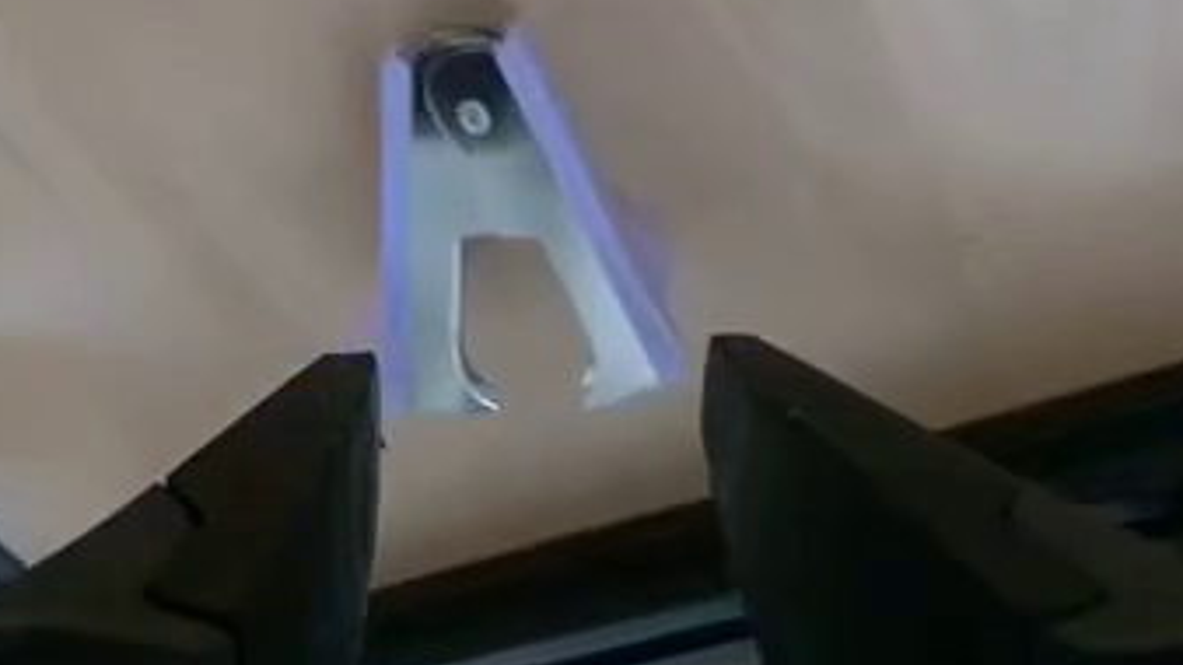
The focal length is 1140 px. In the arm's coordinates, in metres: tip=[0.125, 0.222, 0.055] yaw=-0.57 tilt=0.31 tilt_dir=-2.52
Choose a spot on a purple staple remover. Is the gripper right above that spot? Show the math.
Purple staple remover: at (488, 180)
Spot straight below the gripper: (554, 72)
Error right in the picture ≈ -0.008 m
Error up in the picture ≈ -0.015 m
Picture right, in the arm's axes = (cos(yaw), sin(yaw)) = (cos(-0.57), sin(-0.57)) = (0.842, -0.540)
Picture up, in the arm's axes = (-sin(yaw), cos(yaw)) = (0.540, 0.842)
Move = error right * picture right + error up * picture up = -0.008 * (0.842, -0.540) + (-0.015) * (0.540, 0.842) = (-0.015, -0.008) m
Target = tip + move = (0.125, 0.222) + (-0.015, -0.008) = (0.110, 0.214) m
Length of the move = sqrt((-0.015)^2 + (-0.008)^2) = 0.017 m
Lined up (within 0.02 m)? 0.017 < 0.02, so yes
